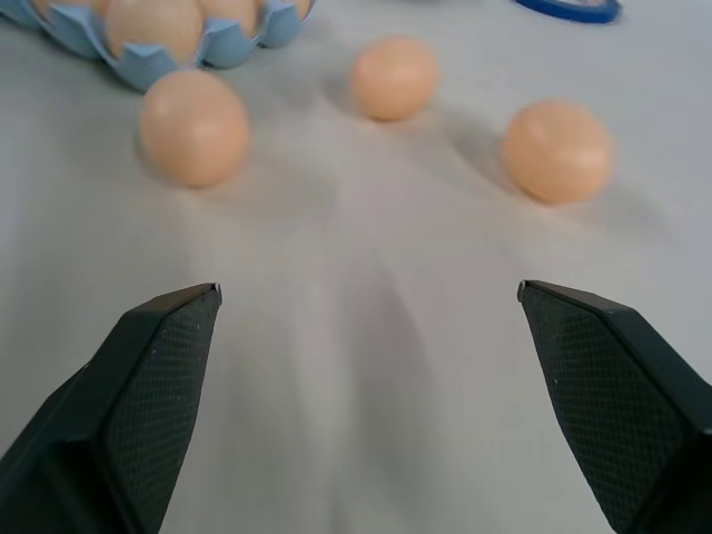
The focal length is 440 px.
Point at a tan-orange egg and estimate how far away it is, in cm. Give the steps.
Position in the image: (194, 122)
Opposite edges: (139, 129), (249, 129)
Apparent size = 249 − 139 = 110 px
Actual size ≈ 4.0 cm
Distance = focal length × actual size / apparent size = 440 × 4.0 / 110 = 16.0 cm
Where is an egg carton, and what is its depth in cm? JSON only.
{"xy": [75, 27], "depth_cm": 20.6}
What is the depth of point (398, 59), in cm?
20.3
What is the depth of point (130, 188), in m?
0.179
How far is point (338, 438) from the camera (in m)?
0.128
